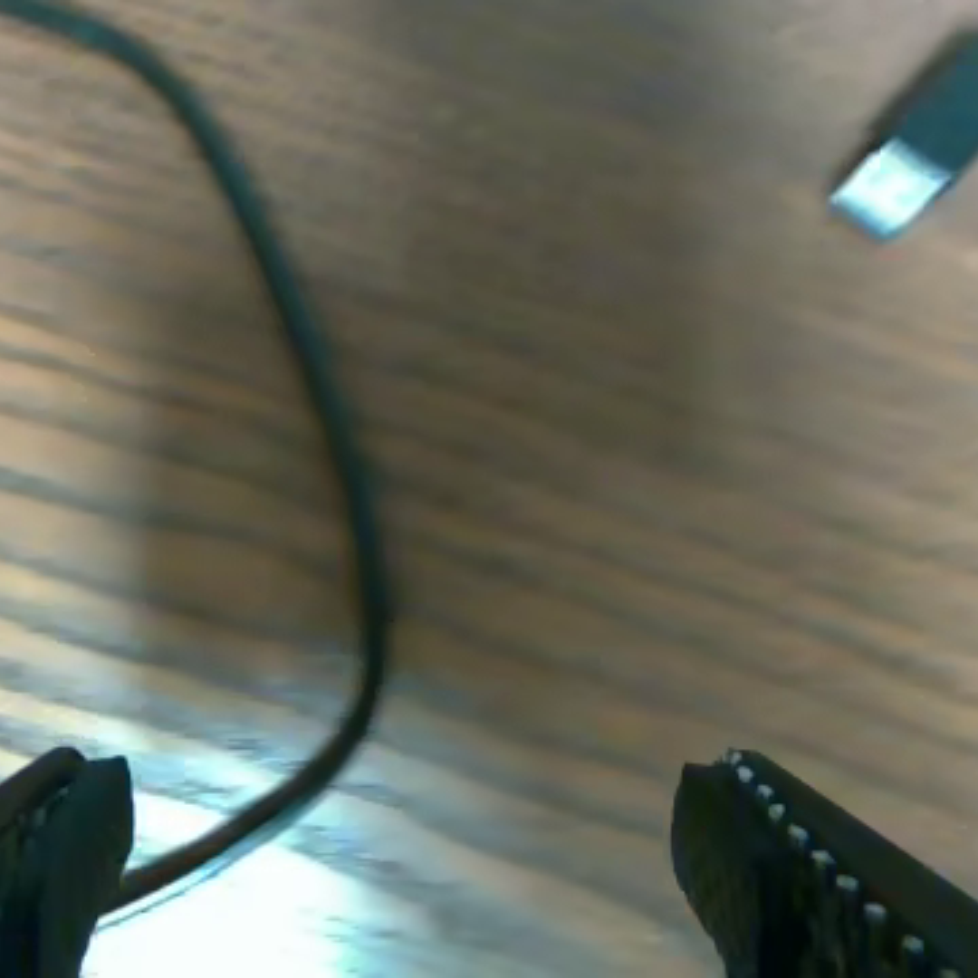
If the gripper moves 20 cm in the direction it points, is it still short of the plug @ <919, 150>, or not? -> no
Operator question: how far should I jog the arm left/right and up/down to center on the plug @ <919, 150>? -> right 9.1 cm / up 5.8 cm
